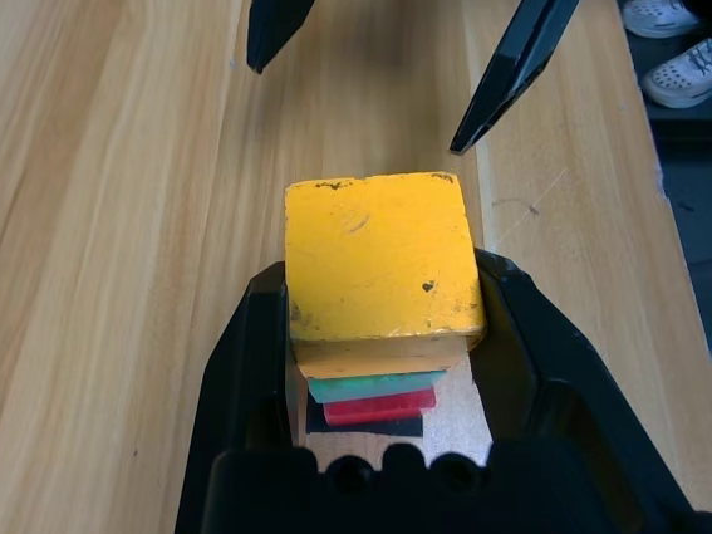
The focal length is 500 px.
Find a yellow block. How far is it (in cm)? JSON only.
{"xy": [381, 265], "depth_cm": 10.9}
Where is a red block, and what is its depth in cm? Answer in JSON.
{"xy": [408, 403], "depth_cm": 18.3}
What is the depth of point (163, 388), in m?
0.226
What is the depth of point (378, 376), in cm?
13.7
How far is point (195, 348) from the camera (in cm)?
23.3
